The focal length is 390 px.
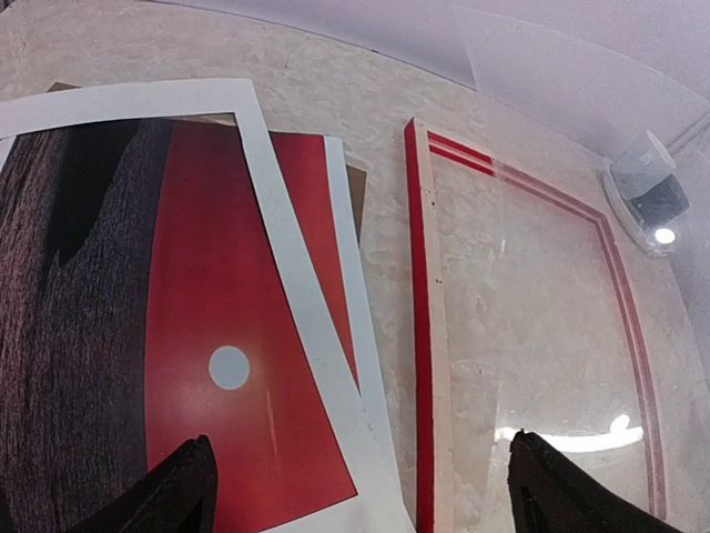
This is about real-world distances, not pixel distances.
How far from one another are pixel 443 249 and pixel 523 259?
10.3 cm

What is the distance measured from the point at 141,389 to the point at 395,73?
1.437 feet

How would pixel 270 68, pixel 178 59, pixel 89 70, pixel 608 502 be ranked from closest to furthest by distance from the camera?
pixel 608 502
pixel 89 70
pixel 178 59
pixel 270 68

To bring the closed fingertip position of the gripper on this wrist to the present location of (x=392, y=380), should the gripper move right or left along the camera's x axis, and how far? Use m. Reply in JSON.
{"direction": "right", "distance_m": 0.023}

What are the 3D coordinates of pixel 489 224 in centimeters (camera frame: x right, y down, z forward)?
(13.5, -4.2, 37.9)

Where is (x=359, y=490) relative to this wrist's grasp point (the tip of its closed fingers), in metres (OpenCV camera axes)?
(0.001, 0.082, 0.114)

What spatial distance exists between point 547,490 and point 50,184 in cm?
31.6

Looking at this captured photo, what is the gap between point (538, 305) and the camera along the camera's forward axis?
0.354 m

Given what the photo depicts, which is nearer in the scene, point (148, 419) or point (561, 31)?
point (148, 419)

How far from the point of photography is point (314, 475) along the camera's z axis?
0.668 feet

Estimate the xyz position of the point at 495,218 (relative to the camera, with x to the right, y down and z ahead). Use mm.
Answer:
(144, -51, 388)

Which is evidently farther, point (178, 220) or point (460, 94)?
point (460, 94)

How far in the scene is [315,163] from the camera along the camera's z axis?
316 mm

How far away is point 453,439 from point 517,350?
10.7 cm

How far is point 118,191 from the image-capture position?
23.6cm

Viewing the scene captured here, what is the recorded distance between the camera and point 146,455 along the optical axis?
0.173 meters

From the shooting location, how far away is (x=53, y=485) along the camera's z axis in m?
0.142

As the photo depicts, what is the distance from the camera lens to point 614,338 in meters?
0.388

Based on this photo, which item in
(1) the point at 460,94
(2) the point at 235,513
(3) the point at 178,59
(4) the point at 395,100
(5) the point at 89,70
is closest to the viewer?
(2) the point at 235,513

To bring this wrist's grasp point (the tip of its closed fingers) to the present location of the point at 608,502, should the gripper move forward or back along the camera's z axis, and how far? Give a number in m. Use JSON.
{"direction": "back", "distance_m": 0.039}

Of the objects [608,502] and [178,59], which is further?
[178,59]

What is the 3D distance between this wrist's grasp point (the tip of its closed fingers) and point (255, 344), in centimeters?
14.7

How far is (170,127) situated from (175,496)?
286 millimetres

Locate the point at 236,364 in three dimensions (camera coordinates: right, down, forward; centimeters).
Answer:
(-7.0, 5.7, 21.8)

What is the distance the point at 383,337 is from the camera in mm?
271

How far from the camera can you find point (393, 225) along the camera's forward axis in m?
0.324

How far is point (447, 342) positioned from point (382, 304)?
6.0 cm
